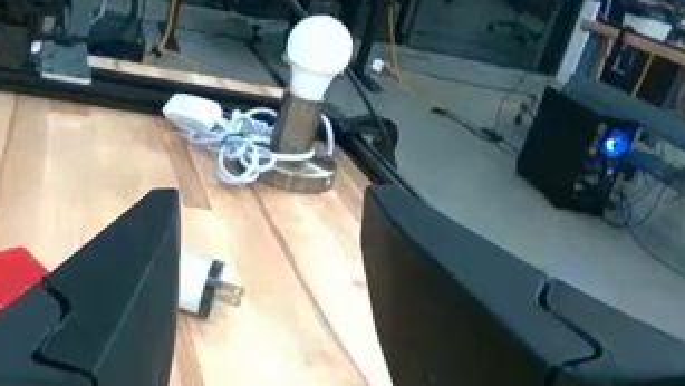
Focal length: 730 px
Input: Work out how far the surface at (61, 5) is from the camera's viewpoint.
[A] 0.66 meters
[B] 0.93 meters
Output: A
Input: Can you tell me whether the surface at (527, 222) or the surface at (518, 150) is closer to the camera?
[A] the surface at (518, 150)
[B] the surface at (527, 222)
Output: B
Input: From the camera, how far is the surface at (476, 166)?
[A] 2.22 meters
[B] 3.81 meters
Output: B
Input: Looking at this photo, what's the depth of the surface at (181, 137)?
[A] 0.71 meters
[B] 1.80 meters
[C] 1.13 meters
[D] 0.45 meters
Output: A
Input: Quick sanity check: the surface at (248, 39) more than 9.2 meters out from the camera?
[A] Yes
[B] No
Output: B
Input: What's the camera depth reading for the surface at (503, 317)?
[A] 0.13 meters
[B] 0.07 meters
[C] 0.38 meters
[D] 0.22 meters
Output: B
